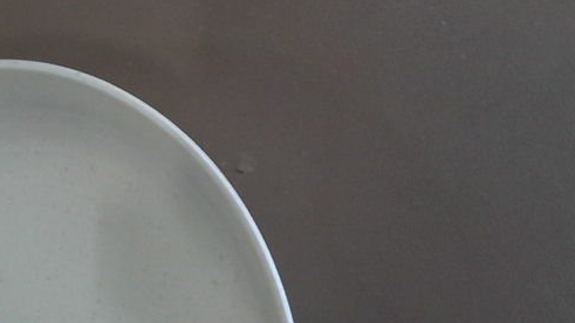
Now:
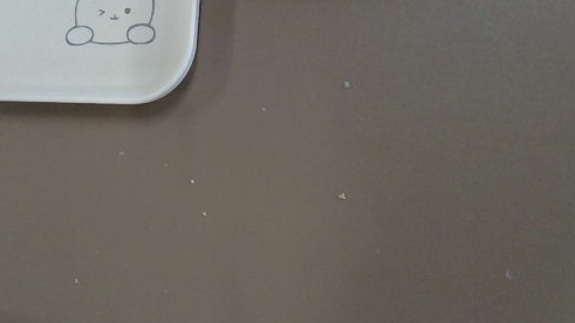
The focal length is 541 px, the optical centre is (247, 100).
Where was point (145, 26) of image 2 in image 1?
out of view
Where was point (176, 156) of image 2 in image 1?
out of view
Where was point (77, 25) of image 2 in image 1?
out of view
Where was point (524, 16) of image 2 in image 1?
out of view
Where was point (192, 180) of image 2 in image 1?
out of view
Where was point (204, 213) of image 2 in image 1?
out of view
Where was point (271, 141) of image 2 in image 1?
out of view
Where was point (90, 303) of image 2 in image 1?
out of view
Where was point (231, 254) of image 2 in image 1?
out of view
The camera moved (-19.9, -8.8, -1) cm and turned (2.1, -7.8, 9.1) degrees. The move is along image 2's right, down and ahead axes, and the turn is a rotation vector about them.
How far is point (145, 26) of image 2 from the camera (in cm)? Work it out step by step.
In image 1: out of view, so can't triangulate
Depth: about 31.5 cm
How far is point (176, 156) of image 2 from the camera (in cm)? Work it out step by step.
In image 1: out of view, so can't triangulate
Depth: about 29.8 cm
